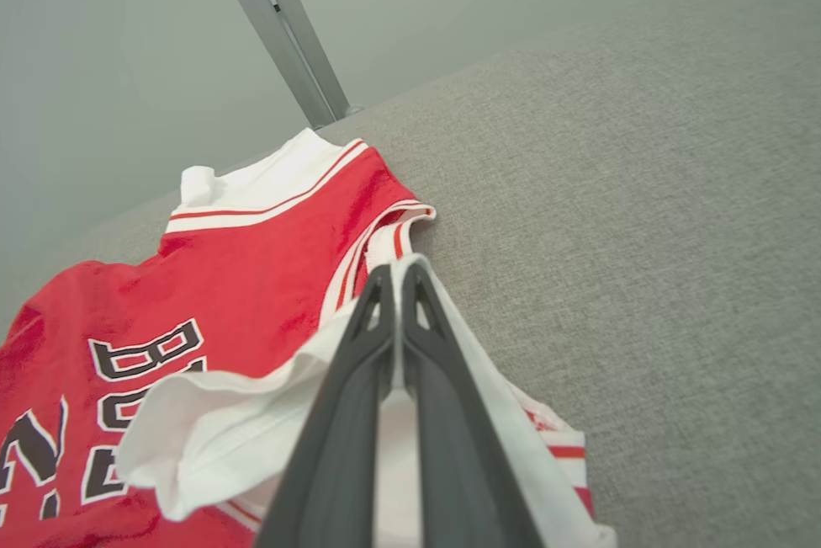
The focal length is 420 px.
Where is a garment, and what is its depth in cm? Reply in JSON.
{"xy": [248, 279], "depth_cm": 24.5}
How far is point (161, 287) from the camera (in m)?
0.27
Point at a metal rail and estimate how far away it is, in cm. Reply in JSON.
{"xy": [278, 26], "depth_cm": 55.6}
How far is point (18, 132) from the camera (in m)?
0.61
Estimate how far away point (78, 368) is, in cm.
22.2
